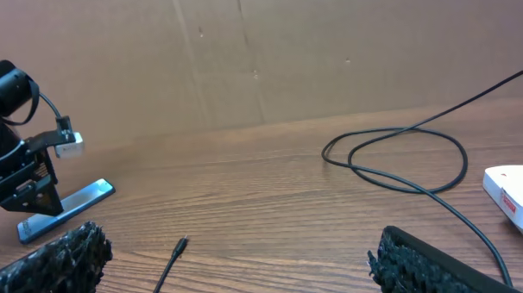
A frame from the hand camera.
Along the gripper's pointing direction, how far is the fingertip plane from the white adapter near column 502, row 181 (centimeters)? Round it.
Roughly 17 cm.
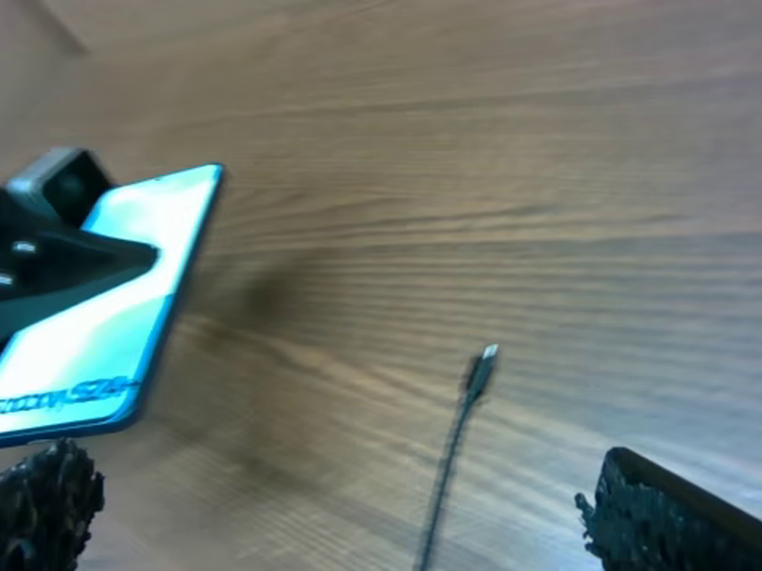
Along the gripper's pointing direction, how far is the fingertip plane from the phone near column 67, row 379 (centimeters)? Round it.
Roughly 8 cm.
